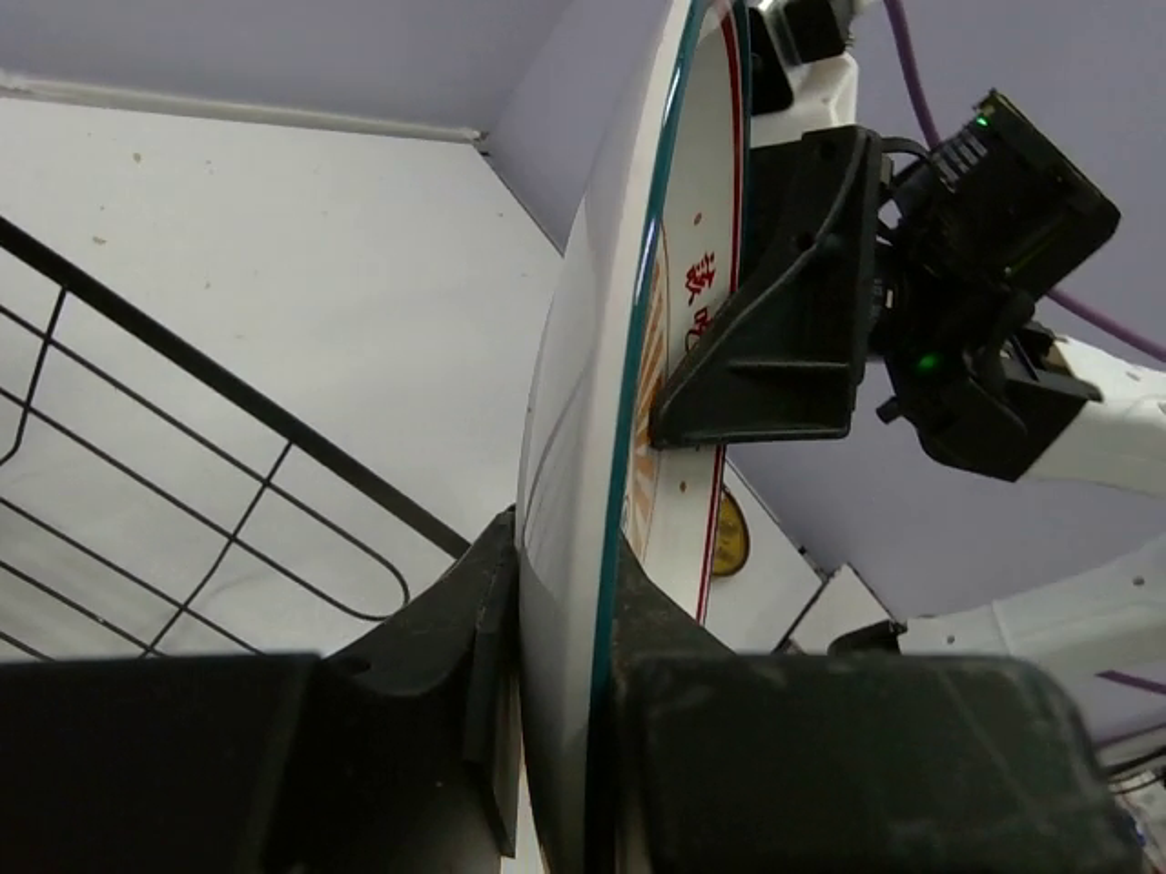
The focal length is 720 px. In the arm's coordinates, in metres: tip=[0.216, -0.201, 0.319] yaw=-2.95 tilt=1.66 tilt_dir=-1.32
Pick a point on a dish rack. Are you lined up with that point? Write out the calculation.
Dish rack: at (75, 583)
Spot straight below the gripper: (205, 872)
Offset right in the image ~ -0.107 m
Offset up in the image ~ 0.114 m
Image right, in the arm's axes = (cos(yaw), sin(yaw)) = (cos(-2.95), sin(-2.95)) = (-0.982, -0.190)
Image up, in the arm's axes = (-sin(yaw), cos(yaw)) = (0.190, -0.982)
Move = offset right * image right + offset up * image up = -0.107 * (-0.982, -0.190) + 0.114 * (0.190, -0.982) = (0.127, -0.092) m
Goal = tip + move = (0.216, -0.201) + (0.127, -0.092) = (0.343, -0.293) m
Distance to move = sqrt(0.127**2 + (-0.092)**2) = 0.157 m
Lined up (within 0.02 m)? 0.157 >= 0.02, so no
